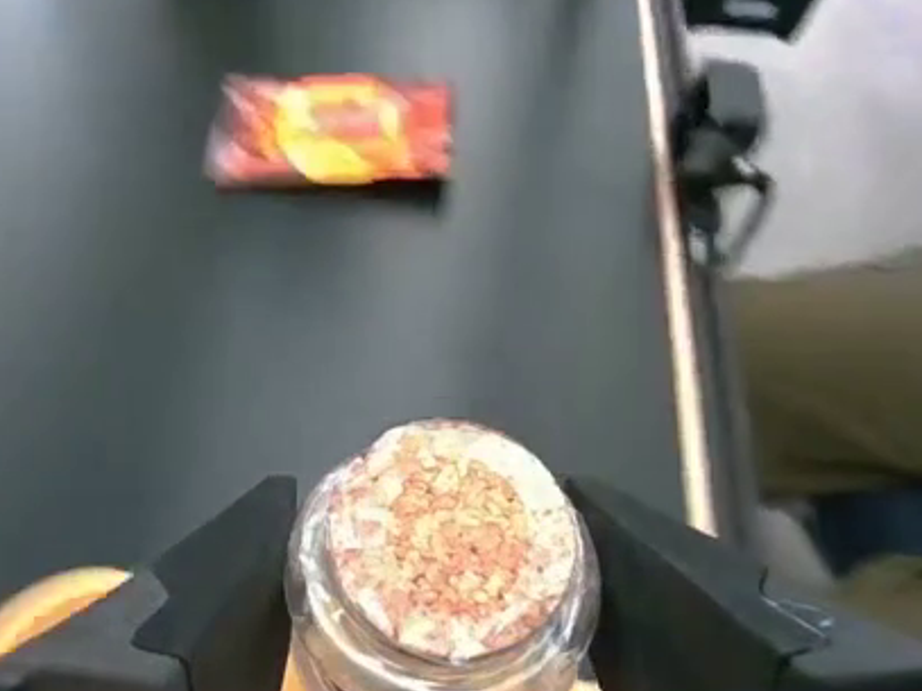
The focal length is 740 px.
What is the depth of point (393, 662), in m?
0.078
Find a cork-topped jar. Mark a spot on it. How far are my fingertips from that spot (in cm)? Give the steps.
Where the fingertips would meet: at (434, 507), depth ≈ 11.0 cm
Cork-topped jar: at (442, 562), depth ≈ 8.2 cm
Ahead = object depth - fingertip depth = 8.2 - 11.0 = -2.8 cm
Right of the fingertips ≈ -0.2 cm
Down from the fingertips ≈ 0.1 cm
Distance = sqrt(ahead^2 + right^2 + down^2) = sqrt((-2.8)^2 + (-0.2)^2 + 0.1^2) = 2.8 cm
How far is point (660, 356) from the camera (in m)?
0.335
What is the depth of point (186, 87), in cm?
42.0
